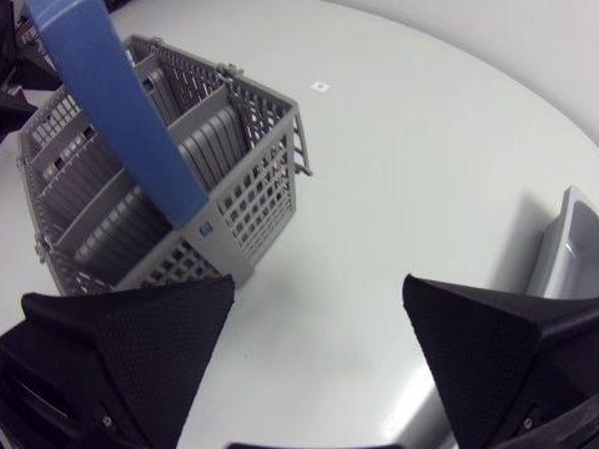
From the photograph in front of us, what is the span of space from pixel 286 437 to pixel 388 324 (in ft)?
0.383

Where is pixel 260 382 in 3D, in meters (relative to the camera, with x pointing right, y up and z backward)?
(-0.030, -0.116, -0.184)

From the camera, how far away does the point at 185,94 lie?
205 mm

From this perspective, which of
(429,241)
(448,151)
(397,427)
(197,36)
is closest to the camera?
(397,427)

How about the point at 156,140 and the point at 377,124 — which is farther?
the point at 377,124

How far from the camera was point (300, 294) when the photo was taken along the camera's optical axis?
21.1 centimetres

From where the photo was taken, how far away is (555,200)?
0.237 metres

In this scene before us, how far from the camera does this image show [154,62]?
19.4 centimetres

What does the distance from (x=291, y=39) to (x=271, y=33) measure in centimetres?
4.1

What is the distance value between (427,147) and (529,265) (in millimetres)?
164

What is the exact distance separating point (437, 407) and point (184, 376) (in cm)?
19.4

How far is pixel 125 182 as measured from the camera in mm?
145

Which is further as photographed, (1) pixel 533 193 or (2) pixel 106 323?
(1) pixel 533 193

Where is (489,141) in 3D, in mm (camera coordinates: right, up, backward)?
(225, 97, -272)

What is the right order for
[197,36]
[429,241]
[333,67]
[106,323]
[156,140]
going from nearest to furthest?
[106,323] → [156,140] → [429,241] → [333,67] → [197,36]

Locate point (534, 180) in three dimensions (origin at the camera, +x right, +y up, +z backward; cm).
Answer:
(27.8, 4.9, -24.9)

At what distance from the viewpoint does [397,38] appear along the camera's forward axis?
1.203ft

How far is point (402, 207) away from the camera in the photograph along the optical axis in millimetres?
239

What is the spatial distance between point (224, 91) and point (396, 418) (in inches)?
10.12

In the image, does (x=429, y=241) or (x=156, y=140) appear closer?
(x=156, y=140)

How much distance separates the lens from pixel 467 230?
227mm

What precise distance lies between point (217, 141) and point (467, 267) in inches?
8.77

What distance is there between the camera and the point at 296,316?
205 mm
